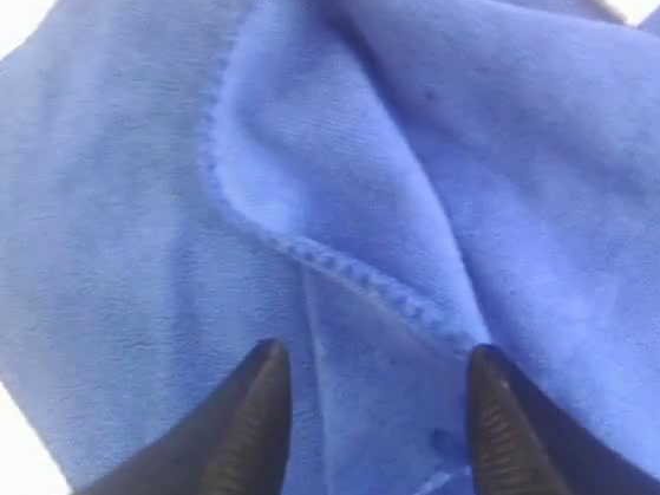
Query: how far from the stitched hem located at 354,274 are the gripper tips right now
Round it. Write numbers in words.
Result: three centimetres
